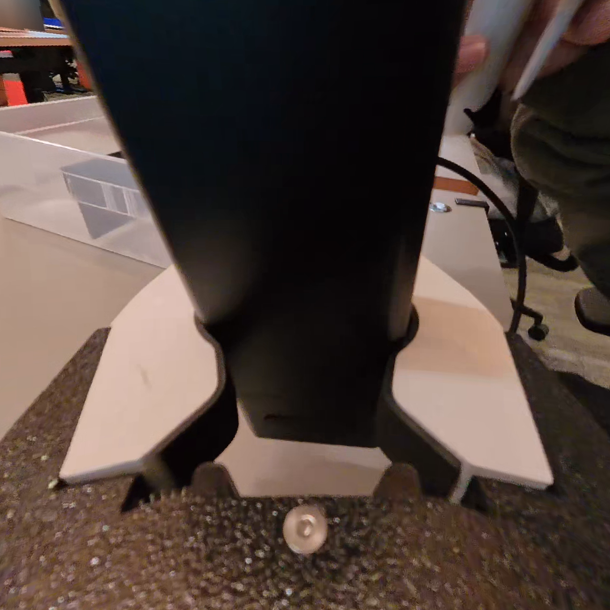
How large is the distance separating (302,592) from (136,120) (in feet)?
0.214

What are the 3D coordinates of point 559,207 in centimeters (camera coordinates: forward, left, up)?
(27.1, -19.5, 7.6)

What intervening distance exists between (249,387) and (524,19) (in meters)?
0.194

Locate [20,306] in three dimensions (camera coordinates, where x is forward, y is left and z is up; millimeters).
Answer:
(284, 222, 0)

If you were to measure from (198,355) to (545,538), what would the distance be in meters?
0.069

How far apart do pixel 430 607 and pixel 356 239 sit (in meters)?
0.050

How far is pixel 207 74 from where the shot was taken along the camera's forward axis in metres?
0.044

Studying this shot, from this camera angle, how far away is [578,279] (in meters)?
1.729

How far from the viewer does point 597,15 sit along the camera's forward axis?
0.419 feet

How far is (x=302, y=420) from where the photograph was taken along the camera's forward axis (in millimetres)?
109

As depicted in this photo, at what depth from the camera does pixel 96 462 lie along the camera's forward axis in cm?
6.3

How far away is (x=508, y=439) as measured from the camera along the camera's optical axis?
0.215 ft

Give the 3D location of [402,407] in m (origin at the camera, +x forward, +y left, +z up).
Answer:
(0.072, -0.019, -0.020)

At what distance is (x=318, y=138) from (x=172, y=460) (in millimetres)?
59

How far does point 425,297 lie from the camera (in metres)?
0.099

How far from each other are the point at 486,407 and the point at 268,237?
0.053 meters

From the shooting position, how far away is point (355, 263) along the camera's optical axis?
6.6cm

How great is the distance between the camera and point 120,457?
0.208 feet
